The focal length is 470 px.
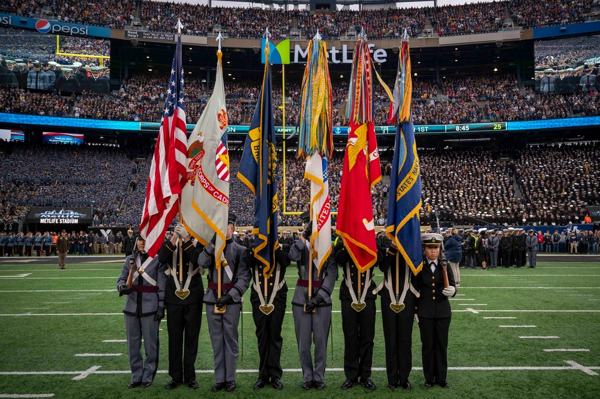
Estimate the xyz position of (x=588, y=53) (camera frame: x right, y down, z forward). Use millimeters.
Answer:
(24582, -12406, 40094)

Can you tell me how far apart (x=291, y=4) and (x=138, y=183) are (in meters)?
26.9

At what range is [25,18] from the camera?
132ft

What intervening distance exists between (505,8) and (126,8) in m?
36.1

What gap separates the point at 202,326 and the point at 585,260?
2106 centimetres

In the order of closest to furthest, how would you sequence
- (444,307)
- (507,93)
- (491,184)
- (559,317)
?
(444,307) < (559,317) < (491,184) < (507,93)

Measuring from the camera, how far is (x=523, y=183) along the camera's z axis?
3497 cm

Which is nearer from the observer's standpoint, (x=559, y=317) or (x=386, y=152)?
(x=559, y=317)

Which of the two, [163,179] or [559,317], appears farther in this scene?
[559,317]

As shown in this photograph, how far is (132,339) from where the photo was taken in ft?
19.1

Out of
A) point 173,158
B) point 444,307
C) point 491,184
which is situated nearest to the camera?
point 444,307

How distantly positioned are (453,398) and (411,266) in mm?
1541

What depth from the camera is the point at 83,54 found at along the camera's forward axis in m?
43.1

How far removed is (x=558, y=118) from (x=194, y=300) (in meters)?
39.1

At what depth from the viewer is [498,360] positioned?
266 inches

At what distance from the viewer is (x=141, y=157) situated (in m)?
41.5

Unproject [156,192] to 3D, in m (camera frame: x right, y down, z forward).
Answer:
(-2.05, -0.09, 6.72)

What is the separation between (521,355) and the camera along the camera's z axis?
22.9 ft

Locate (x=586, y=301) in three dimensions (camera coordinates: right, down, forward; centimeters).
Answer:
(685, 244, 1127)

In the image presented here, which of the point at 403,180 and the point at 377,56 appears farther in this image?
the point at 377,56

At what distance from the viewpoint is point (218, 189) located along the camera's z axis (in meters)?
6.59

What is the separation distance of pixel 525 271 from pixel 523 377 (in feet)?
45.4

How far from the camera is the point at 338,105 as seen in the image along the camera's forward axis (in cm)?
4341
